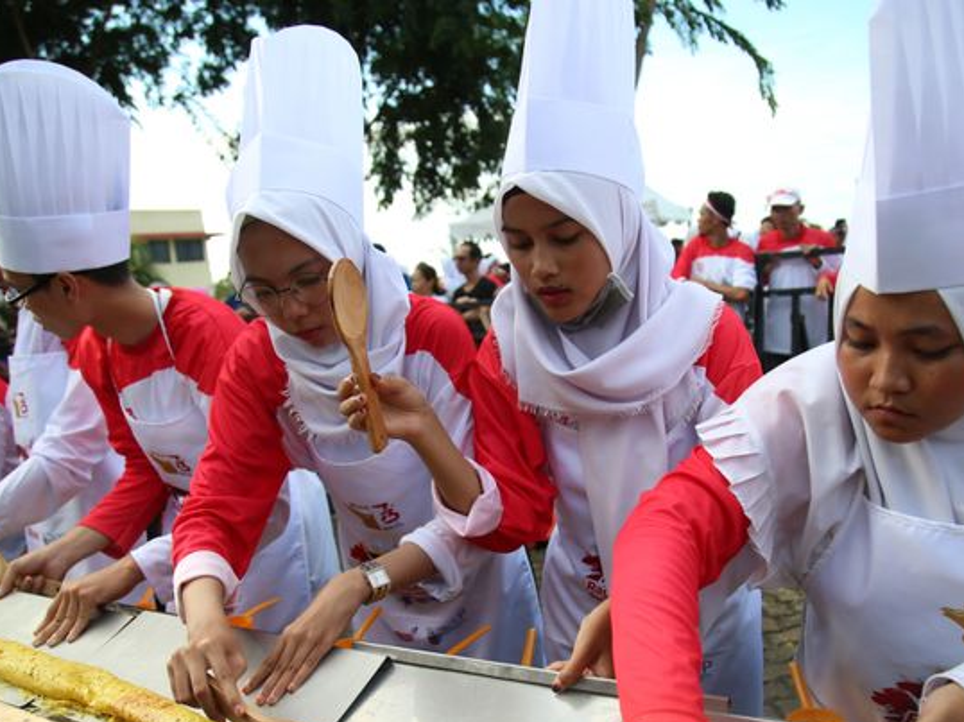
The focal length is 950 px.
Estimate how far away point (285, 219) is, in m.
1.34
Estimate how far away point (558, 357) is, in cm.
135.5
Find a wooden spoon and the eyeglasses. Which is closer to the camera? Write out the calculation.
Wooden spoon: pixel (357, 339), depth ≈ 118.8 cm
Eyeglasses: pixel (276, 296), depth ≈ 138.0 cm
Depths: 118.8 < 138.0
Closer to the camera: wooden spoon
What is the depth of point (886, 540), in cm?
103.4
